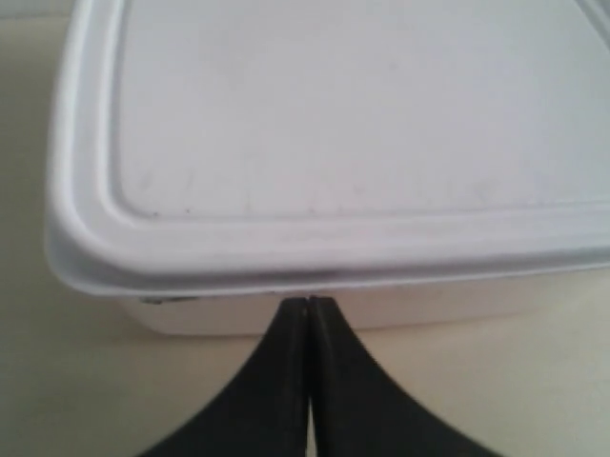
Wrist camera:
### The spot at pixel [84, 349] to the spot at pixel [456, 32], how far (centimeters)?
15.6 centimetres

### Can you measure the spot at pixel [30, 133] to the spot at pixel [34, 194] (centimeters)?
2.9 centimetres

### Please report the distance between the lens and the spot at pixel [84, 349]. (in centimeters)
14.7 centimetres

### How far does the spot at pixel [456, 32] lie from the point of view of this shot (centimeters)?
15.5 centimetres

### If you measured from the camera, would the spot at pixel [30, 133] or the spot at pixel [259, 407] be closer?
the spot at pixel [259, 407]

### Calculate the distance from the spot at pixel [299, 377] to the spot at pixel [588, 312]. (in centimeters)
14.5 centimetres

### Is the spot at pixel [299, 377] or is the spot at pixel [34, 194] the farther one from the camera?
the spot at pixel [34, 194]

